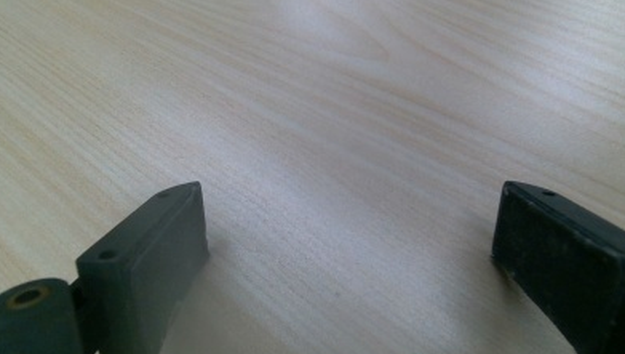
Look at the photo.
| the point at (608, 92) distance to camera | 12.8 centimetres. |
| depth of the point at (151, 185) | 11.5 centimetres. |
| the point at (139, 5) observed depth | 15.9 centimetres. |
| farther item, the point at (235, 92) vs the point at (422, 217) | The point at (235, 92). |
